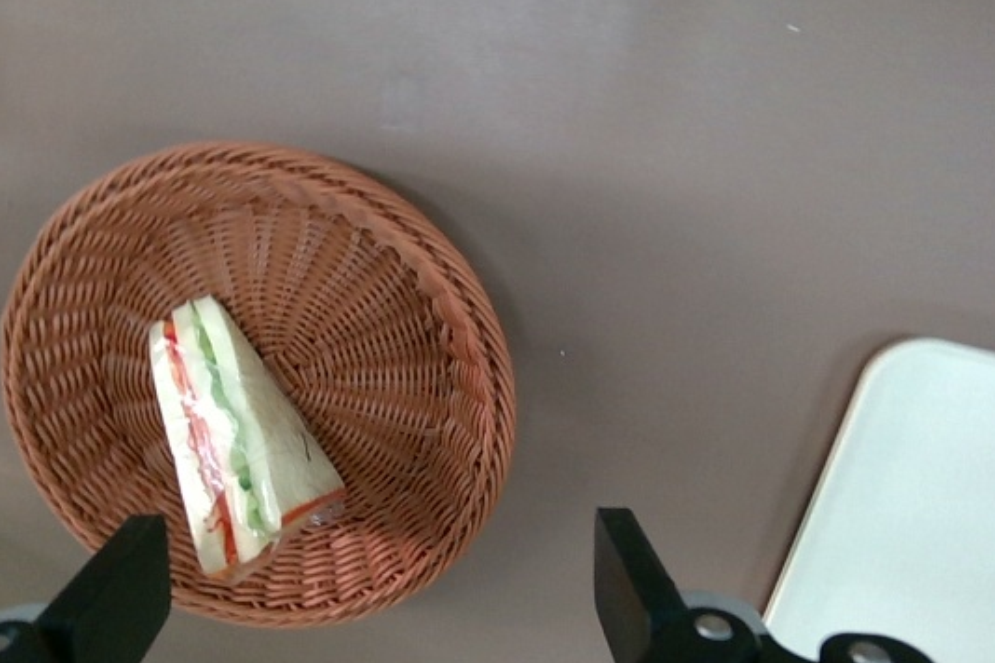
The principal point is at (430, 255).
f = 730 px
Input: How is the sandwich positioned relative to the gripper's fingertips? Answer with x, y, z in cm, where the camera axes are x right, y forward, z up.
Output: [-9.2, 21.0, -3.8]
